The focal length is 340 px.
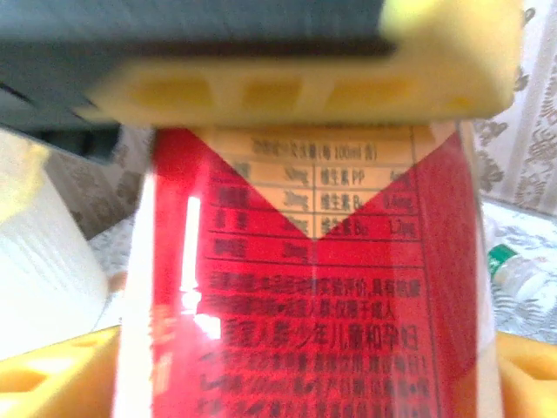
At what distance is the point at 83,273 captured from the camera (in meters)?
0.423

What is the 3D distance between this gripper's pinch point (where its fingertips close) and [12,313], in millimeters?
373

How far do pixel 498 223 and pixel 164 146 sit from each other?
50.5 centimetres

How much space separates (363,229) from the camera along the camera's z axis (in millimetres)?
54

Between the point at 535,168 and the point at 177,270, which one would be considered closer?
the point at 177,270

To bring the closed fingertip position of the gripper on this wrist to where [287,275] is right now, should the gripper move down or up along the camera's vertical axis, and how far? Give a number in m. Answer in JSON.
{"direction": "up", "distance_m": 0.025}

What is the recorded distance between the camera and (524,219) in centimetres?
45.1

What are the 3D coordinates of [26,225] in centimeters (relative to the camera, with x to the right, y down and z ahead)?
(-25.8, 1.7, 34.0)

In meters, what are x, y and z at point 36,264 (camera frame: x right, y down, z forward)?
(-0.258, 0.058, 0.354)

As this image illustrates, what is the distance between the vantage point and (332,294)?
0.052m

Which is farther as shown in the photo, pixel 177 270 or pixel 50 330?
pixel 50 330

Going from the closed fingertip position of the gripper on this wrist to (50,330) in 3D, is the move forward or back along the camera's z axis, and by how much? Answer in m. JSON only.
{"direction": "forward", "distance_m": 0.280}

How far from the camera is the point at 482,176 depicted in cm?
51.3

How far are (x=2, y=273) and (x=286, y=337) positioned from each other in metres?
0.384

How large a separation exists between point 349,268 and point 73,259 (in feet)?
1.456

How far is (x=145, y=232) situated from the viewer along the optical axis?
5.6cm

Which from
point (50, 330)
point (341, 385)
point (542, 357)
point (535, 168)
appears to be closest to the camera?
point (341, 385)

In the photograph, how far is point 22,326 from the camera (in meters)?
0.348

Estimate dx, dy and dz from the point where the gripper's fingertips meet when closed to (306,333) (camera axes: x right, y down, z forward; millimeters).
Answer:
(3, -17, -43)

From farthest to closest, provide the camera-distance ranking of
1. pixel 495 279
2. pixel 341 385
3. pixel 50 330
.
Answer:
1. pixel 50 330
2. pixel 495 279
3. pixel 341 385

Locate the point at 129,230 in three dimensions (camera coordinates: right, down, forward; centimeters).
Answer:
(-26.5, 3.8, 59.1)

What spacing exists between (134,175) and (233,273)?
0.691m

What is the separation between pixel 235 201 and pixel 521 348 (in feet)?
0.227

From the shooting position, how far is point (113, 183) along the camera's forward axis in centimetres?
65.2

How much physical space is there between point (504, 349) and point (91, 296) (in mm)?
470

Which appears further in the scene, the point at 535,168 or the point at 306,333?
the point at 535,168

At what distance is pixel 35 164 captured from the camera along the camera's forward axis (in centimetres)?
33.2
